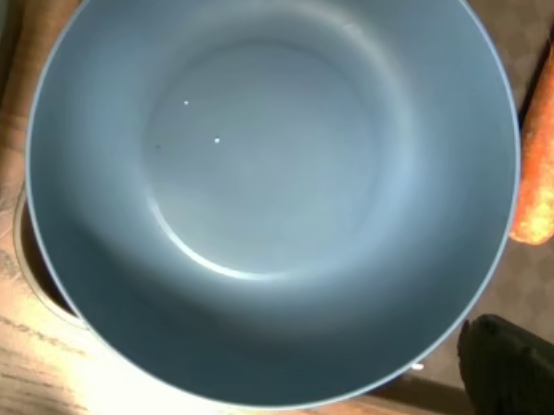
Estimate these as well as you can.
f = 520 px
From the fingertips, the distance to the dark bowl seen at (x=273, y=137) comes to 166 mm.
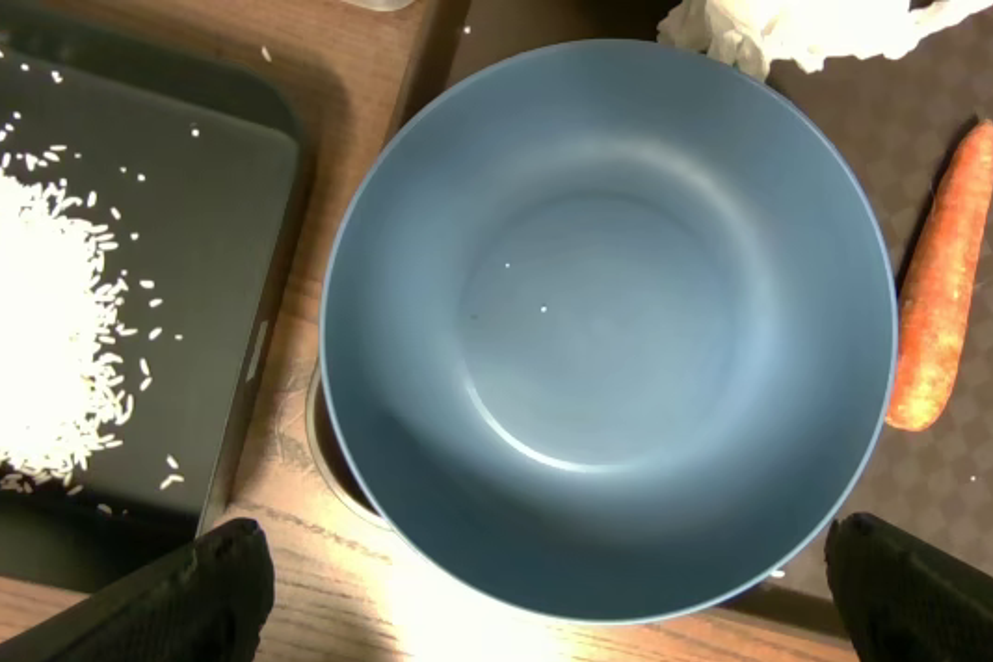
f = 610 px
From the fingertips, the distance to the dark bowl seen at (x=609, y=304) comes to 166 mm.
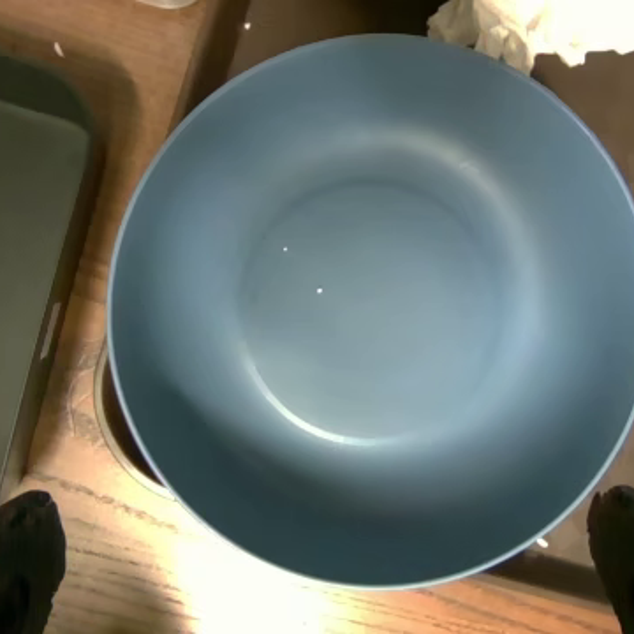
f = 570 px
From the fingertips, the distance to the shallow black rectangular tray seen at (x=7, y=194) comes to 212 mm.
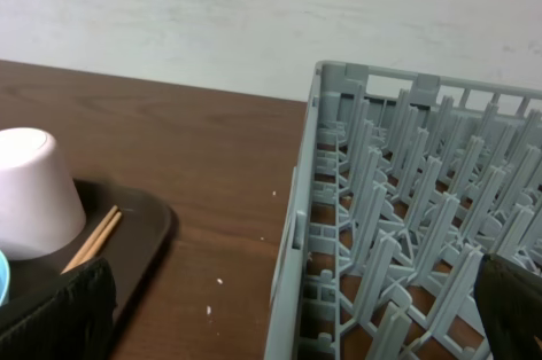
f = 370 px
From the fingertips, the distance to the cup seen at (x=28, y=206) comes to 257 mm.
